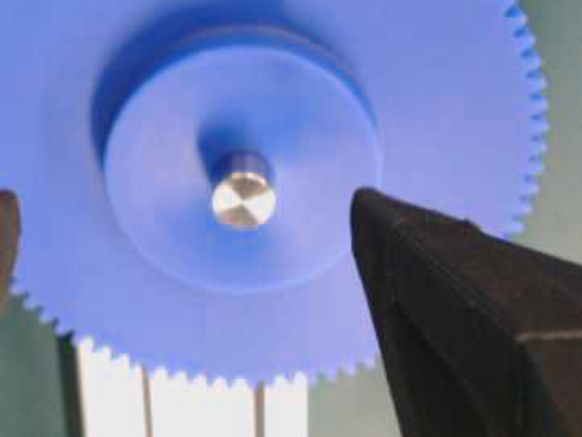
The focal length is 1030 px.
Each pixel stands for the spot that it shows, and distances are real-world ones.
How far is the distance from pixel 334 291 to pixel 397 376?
88 millimetres

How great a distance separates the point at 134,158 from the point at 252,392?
10.4cm

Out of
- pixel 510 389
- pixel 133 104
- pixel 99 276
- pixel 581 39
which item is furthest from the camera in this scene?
pixel 581 39

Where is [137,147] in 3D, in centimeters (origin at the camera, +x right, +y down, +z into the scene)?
(-3.0, -1.4, 20.2)

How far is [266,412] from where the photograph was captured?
0.292 meters

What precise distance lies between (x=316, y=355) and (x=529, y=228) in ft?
0.275

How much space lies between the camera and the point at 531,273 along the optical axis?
0.387 ft

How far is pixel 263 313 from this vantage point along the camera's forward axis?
232 millimetres

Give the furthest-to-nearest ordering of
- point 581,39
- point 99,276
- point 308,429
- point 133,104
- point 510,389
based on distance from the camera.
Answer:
point 308,429, point 581,39, point 99,276, point 133,104, point 510,389

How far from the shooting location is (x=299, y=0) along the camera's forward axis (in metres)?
0.199

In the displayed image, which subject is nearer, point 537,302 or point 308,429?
point 537,302

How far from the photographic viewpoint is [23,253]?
0.734 ft

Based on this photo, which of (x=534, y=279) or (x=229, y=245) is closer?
(x=534, y=279)

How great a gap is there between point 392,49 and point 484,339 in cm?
10.8

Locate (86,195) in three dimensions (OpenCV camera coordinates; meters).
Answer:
(-0.043, -0.005, 0.216)

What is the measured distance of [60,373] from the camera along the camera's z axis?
303mm

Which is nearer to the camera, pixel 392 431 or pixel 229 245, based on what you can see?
pixel 229 245

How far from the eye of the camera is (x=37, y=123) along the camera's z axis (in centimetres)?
20.8

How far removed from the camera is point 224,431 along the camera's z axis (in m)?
0.296

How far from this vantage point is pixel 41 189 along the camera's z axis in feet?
0.706

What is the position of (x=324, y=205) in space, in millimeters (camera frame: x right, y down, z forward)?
(7, -3, 209)

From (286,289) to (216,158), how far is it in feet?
0.131

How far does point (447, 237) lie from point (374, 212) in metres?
0.017
